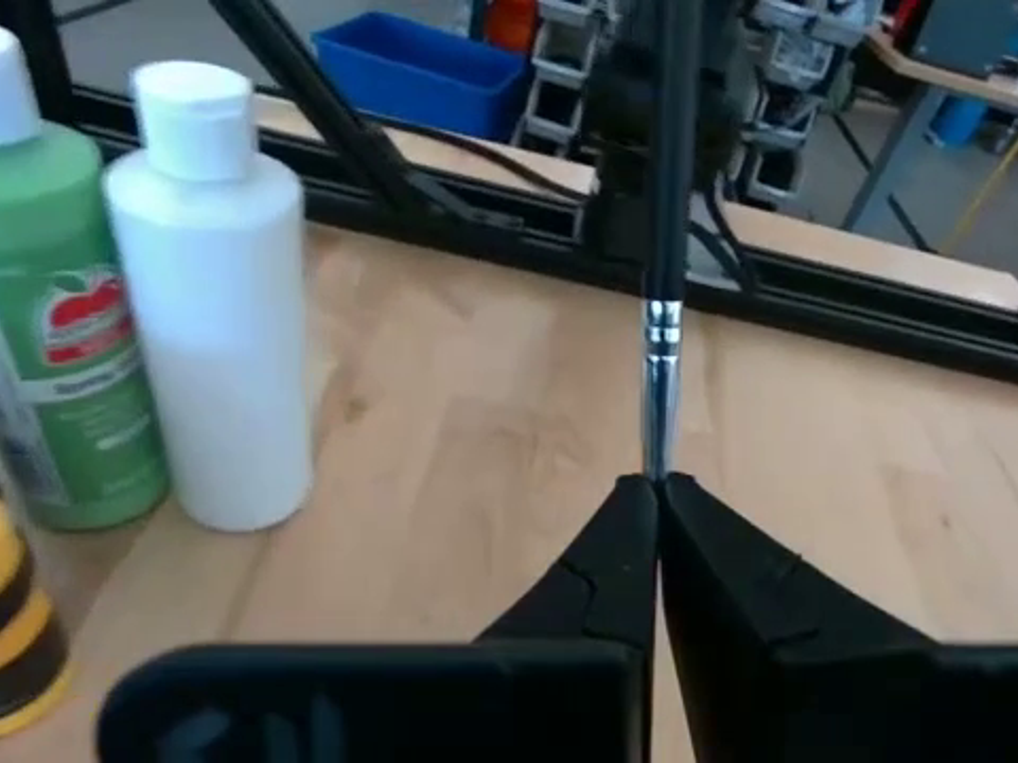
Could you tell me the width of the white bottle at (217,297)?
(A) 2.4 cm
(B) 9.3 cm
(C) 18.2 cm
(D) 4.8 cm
(D)
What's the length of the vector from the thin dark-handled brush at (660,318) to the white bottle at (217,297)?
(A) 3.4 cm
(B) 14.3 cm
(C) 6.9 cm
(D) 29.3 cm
(B)
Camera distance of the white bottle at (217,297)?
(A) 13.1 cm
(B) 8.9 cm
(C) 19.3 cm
(C)
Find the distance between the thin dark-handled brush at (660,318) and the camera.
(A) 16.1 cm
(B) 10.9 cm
(B)
